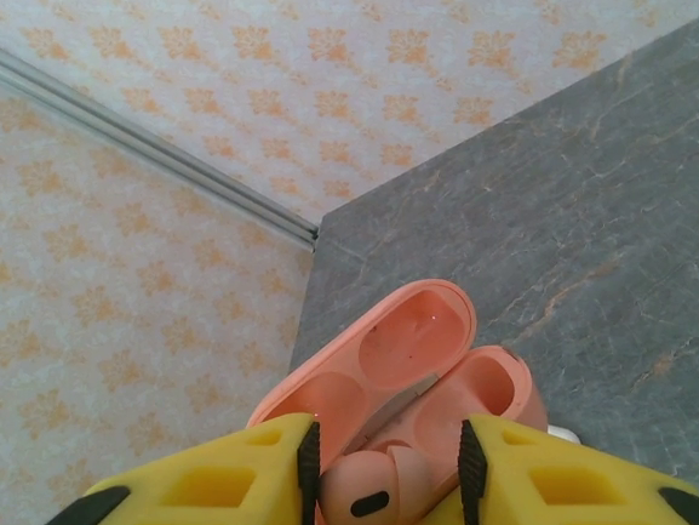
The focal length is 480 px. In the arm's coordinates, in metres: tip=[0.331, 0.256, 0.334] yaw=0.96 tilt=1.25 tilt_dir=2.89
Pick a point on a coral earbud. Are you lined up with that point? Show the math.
Coral earbud: pixel (365, 496)
Going straight down, the gripper lands at: (422, 444)
Error right in the image ≈ -0.006 m
Error up in the image ≈ -0.010 m
Image right, in the arm's axes = (cos(yaw), sin(yaw)) = (cos(0.96), sin(0.96)) = (0.574, 0.819)
Image up, in the arm's axes = (-sin(yaw), cos(yaw)) = (-0.819, 0.574)
Move = error right × image right + error up × image up = -0.006 × (0.574, 0.819) + (-0.010) × (-0.819, 0.574) = (0.005, -0.011) m
Goal = tip + move = (0.331, 0.256) + (0.005, -0.011) = (0.336, 0.245) m
Length of the move = √(0.005² + (-0.011)²) = 0.012 m
Lined up (within 0.02 m)? 0.012 < 0.02, so yes
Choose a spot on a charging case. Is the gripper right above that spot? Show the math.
Charging case: pixel (491, 389)
Going straight down, the gripper lands at: (422, 444)
Error right in the image ≈ 0.009 m
Error up in the image ≈ 0.013 m
Image right, in the arm's axes = (cos(yaw), sin(yaw)) = (cos(0.96), sin(0.96)) = (0.574, 0.819)
Image up, in the arm's axes = (-sin(yaw), cos(yaw)) = (-0.819, 0.574)
Move = error right × image right + error up × image up = 0.009 × (0.574, 0.819) + 0.013 × (-0.819, 0.574) = (-0.005, 0.015) m
Goal = tip + move = (0.331, 0.256) + (-0.005, 0.015) = (0.326, 0.271) m
Length of the move = √((-0.005)² + 0.015²) = 0.016 m
Lined up (within 0.02 m)? 0.016 < 0.02, so yes
